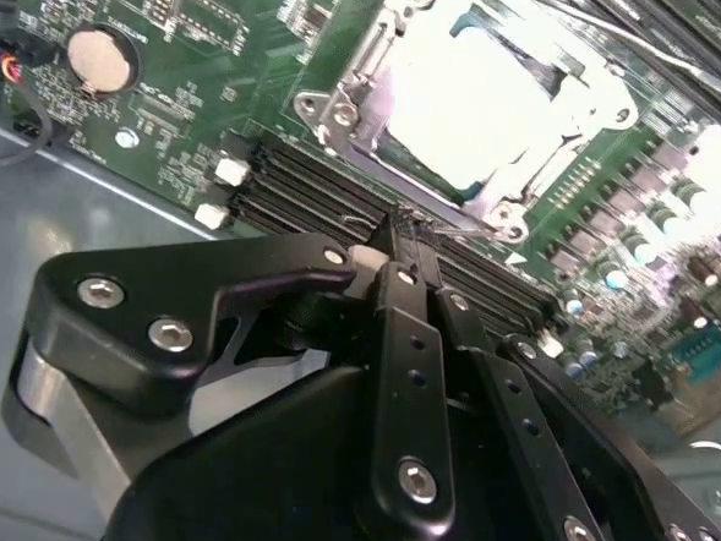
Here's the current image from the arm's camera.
Going straight from the cpu cover at (347, 100) to the coin battery at (99, 56) covers 8 cm.
Measured from the camera, the cpu cover at (347, 100) is 16 cm away.
The coin battery at (99, 56) is at a depth of 16 cm.
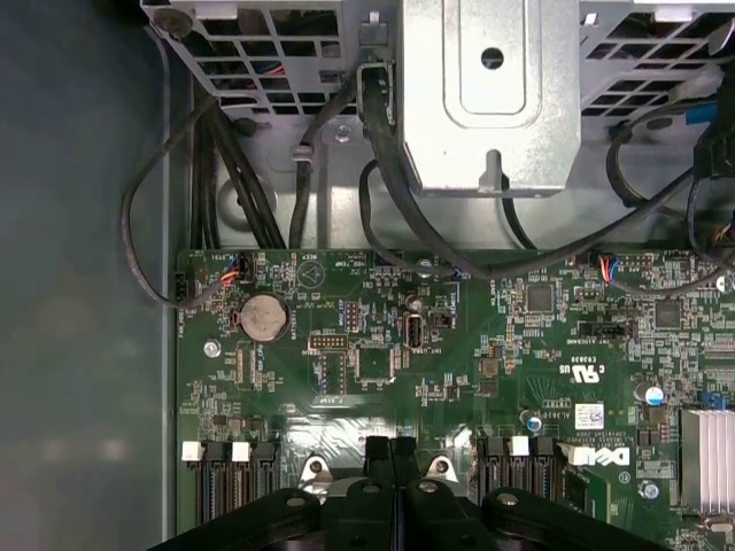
Going straight from the board at (459, 346) to the surface at (124, 444) covers 14 cm.
Measured from the camera, the board at (459, 346) is 20 cm away.
The surface at (124, 107) is at a depth of 16 cm.
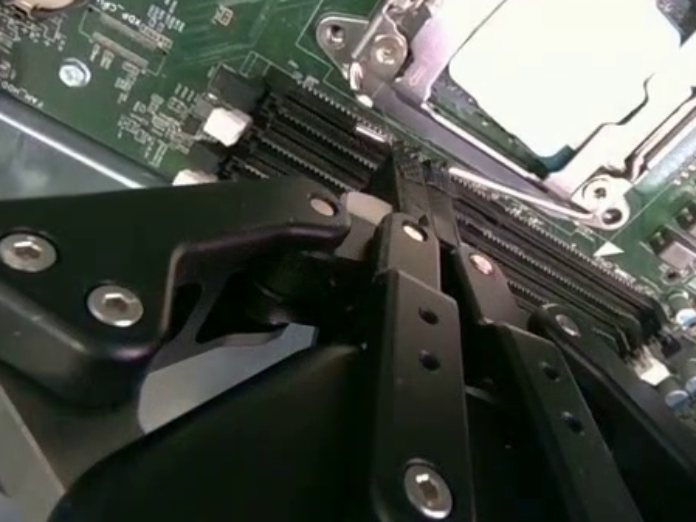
Going straight from the cpu cover at (408, 10) to the surface at (98, 133) covers 9 cm.
Measured from the camera, the cpu cover at (408, 10) is 14 cm away.
The surface at (98, 133) is at a depth of 17 cm.
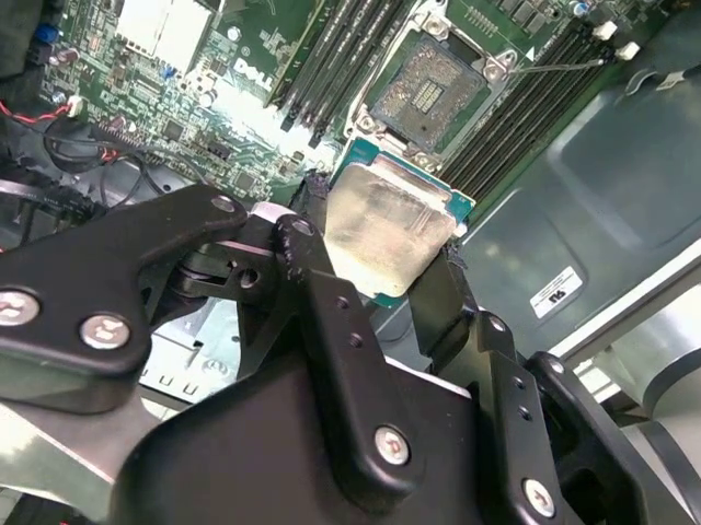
Going straight from the cpu at (389, 230) to the surface at (111, 165) covers 26 cm.
Measured from the camera, the cpu at (389, 230) is 14 cm away.
The surface at (163, 133) is at a depth of 30 cm.
